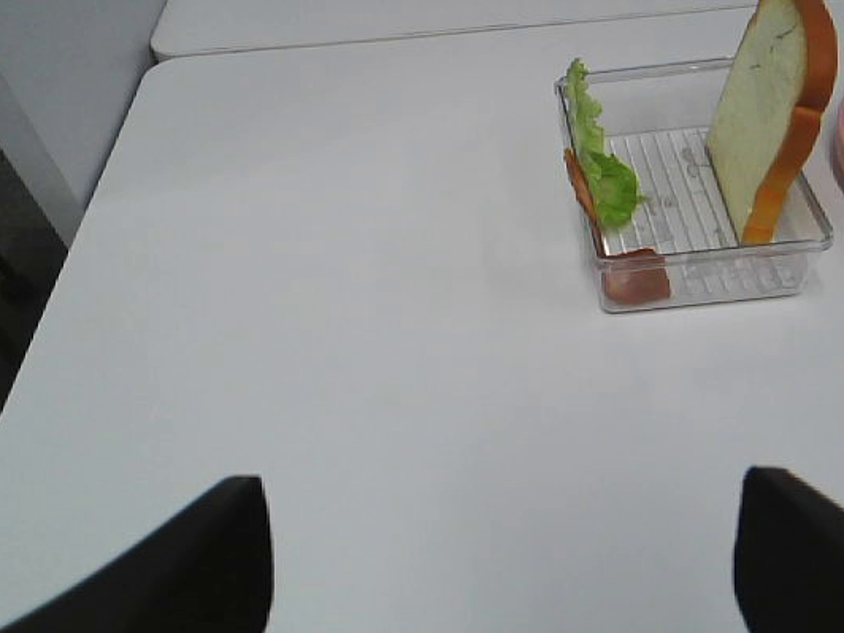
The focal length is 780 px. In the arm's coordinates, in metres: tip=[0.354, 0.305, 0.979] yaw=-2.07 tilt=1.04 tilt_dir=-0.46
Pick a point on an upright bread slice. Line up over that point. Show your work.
Upright bread slice: pixel (768, 108)
Spot straight below the gripper: below the image
Offset right in the image: about 0.151 m
Offset up in the image: about 0.334 m
Image right, in the arm's axes = (cos(yaw), sin(yaw)) = (cos(-2.07), sin(-2.07)) = (-0.479, -0.878)
Image up, in the arm's axes = (-sin(yaw), cos(yaw)) = (0.878, -0.479)
Move = offset right * image right + offset up * image up = 0.151 * (-0.479, -0.878) + 0.334 * (0.878, -0.479) = (0.221, -0.293) m
New position = tip + move = (0.354, 0.305) + (0.221, -0.293) = (0.575, 0.012) m
Length of the move = sqrt(0.221^2 + (-0.293)^2) = 0.367 m
Lined up to begin with (within 0.02 m)? 0.367 >= 0.02, so no
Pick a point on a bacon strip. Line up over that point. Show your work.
Bacon strip: pixel (630, 275)
Spot straight below the gripper: below the image
Offset right in the image: about 0.067 m
Offset up in the image: about 0.252 m
Image right, in the arm's axes = (cos(yaw), sin(yaw)) = (cos(-2.07), sin(-2.07)) = (-0.479, -0.878)
Image up, in the arm's axes = (-sin(yaw), cos(yaw)) = (0.878, -0.479)
Move = offset right * image right + offset up * image up = 0.067 * (-0.479, -0.878) + 0.252 * (0.878, -0.479) = (0.189, -0.180) m
New position = tip + move = (0.354, 0.305) + (0.189, -0.180) = (0.543, 0.125) m
Length of the move = sqrt(0.189^2 + (-0.180)^2) = 0.261 m
Lined up to begin with (within 0.02 m)? 0.261 >= 0.02, so no
